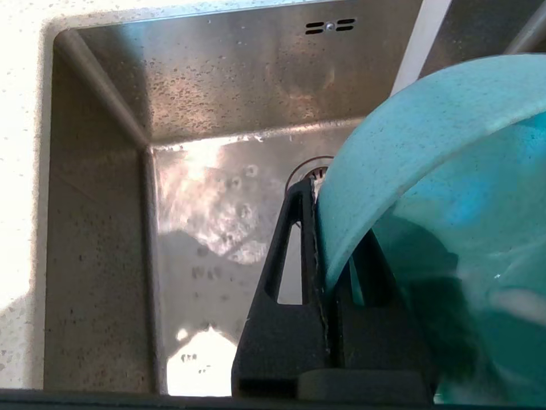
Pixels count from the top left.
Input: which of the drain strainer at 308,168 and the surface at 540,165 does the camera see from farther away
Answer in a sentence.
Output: The drain strainer at 308,168 is further away.
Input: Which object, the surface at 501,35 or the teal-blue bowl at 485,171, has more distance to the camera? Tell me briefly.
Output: Farther: the surface at 501,35
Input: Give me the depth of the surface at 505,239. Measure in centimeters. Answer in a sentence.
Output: The depth is 14.5 cm.
